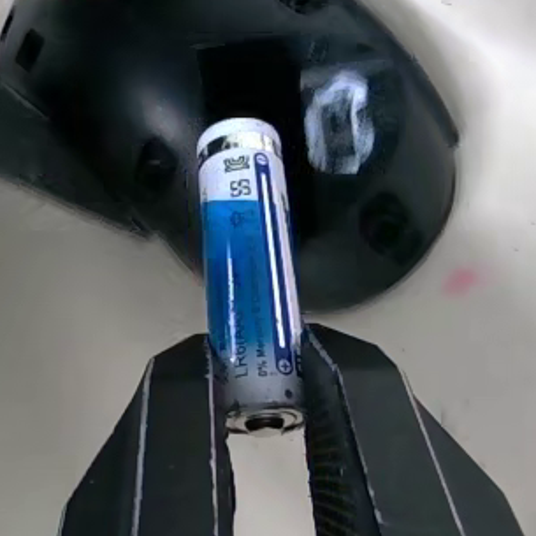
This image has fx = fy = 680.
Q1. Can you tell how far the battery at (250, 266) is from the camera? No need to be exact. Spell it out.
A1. four inches

